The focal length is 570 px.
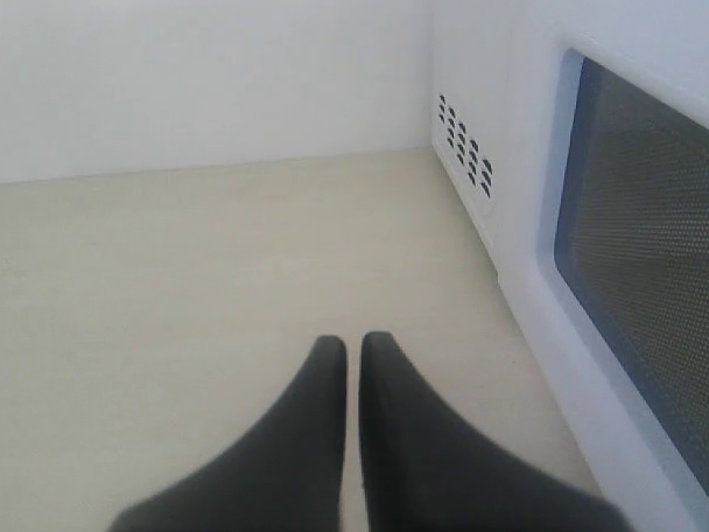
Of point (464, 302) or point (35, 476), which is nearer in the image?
point (35, 476)

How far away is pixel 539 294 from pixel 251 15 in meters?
0.390

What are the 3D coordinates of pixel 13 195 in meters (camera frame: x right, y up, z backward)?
(-0.361, 0.075, -0.611)

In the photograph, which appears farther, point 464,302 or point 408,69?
point 408,69

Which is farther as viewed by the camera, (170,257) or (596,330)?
(170,257)

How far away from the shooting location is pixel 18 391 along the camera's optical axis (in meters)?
0.380

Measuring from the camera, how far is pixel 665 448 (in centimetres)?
24.4

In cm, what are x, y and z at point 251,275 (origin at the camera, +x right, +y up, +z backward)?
(-8.6, -0.8, -48.0)

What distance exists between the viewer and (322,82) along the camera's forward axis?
1.983 feet

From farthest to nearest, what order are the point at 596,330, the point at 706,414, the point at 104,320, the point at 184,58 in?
1. the point at 184,58
2. the point at 104,320
3. the point at 596,330
4. the point at 706,414

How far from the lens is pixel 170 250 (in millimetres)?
515

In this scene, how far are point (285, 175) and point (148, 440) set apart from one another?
360 millimetres

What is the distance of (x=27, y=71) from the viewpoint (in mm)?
562

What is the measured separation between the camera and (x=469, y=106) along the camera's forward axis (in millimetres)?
483

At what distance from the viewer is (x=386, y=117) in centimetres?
63.9

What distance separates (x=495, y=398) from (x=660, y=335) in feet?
0.431

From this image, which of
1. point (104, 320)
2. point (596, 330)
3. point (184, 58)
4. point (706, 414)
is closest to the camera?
point (706, 414)

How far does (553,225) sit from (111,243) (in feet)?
1.275

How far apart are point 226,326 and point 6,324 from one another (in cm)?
16.6

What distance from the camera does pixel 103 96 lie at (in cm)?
58.5

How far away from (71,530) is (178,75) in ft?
1.424

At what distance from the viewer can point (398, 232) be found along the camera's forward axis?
1.745 ft

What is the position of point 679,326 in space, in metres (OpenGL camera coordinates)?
(0.133, -0.024, -0.238)
